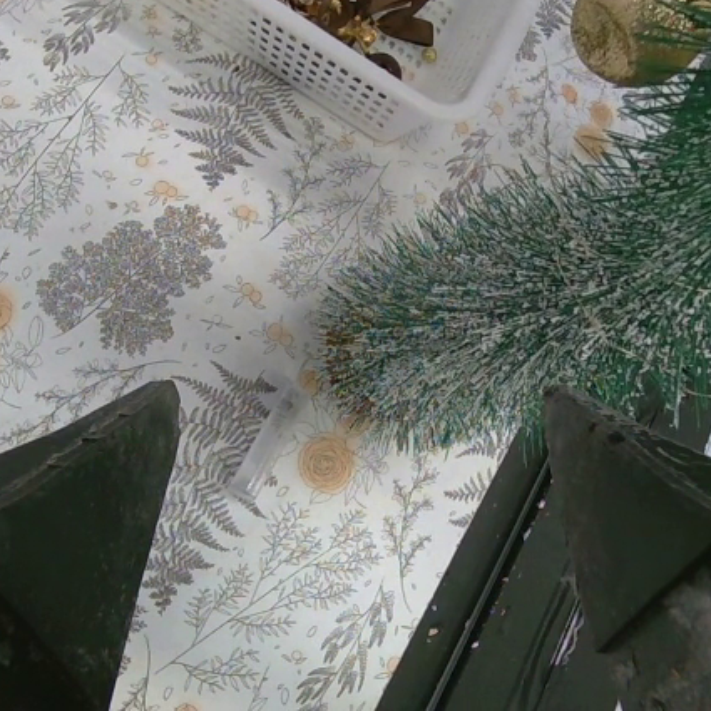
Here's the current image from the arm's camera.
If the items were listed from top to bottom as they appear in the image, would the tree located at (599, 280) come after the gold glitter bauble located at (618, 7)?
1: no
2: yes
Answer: 2: yes
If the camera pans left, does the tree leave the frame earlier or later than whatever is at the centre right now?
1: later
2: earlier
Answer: 2: earlier
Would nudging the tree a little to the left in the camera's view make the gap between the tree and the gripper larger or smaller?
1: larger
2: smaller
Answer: 2: smaller
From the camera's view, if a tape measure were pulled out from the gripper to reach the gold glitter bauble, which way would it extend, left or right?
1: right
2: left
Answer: 1: right
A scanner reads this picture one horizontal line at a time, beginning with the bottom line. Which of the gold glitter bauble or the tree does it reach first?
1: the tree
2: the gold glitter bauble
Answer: 1: the tree
